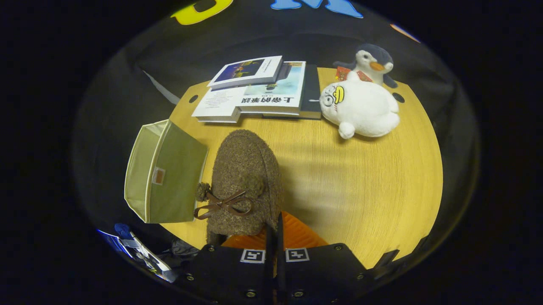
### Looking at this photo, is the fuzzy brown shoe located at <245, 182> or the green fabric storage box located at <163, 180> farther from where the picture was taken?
The green fabric storage box

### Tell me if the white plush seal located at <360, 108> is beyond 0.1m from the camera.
Yes

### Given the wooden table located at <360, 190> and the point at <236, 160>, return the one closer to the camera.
The point at <236, 160>

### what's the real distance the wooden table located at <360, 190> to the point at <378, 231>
0.134m

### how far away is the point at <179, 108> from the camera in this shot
0.539m

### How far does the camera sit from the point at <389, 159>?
0.264m

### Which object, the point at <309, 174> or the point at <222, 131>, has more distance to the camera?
The point at <222, 131>

